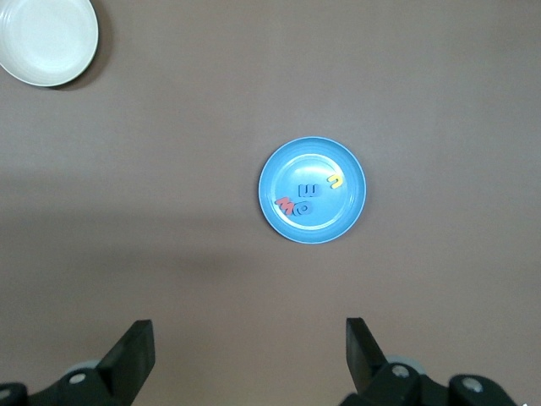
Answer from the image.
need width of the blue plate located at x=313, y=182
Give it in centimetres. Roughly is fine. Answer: About 20 cm, judging by the image.
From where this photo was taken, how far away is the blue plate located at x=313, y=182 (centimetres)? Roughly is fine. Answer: Roughly 62 cm.
